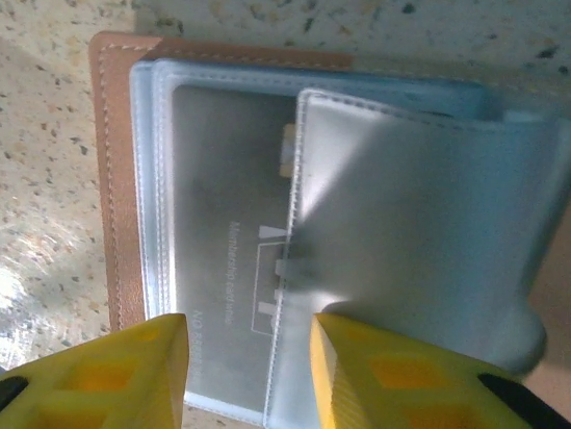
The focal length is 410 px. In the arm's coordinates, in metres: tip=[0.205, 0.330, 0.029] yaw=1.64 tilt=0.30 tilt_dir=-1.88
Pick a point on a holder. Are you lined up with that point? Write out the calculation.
Holder: at (114, 190)
Going straight down, the gripper lands at: (254, 320)
Error right in the picture ≈ -0.042 m
Error up in the picture ≈ 0.026 m
Picture right, in the arm's axes = (cos(yaw), sin(yaw)) = (cos(1.64), sin(1.64)) = (-0.069, 0.998)
Picture up, in the arm's axes = (-sin(yaw), cos(yaw)) = (-0.998, -0.069)
Move = error right * picture right + error up * picture up = -0.042 * (-0.069, 0.998) + 0.026 * (-0.998, -0.069) = (-0.023, -0.044) m
New position = tip + move = (0.205, 0.330) + (-0.023, -0.044) = (0.182, 0.286) m
Length of the move = sqrt((-0.023)^2 + (-0.044)^2) = 0.050 m
Lined up (within 0.02 m)? 0.050 >= 0.02, so no
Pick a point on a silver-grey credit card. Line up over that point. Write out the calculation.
Silver-grey credit card: at (221, 231)
Going straight down, the gripper lands at: (254, 320)
Error right in the picture ≈ -0.007 m
Error up in the picture ≈ 0.024 m
Picture right, in the arm's axes = (cos(yaw), sin(yaw)) = (cos(1.64), sin(1.64)) = (-0.069, 0.998)
Picture up, in the arm's axes = (-sin(yaw), cos(yaw)) = (-0.998, -0.069)
Move = error right * picture right + error up * picture up = -0.007 * (-0.069, 0.998) + 0.024 * (-0.998, -0.069) = (-0.023, -0.009) m
New position = tip + move = (0.205, 0.330) + (-0.023, -0.009) = (0.182, 0.321) m
Length of the move = sqrt((-0.023)^2 + (-0.009)^2) = 0.025 m
Lined up already (within 0.02 m)? 0.025 >= 0.02, so no
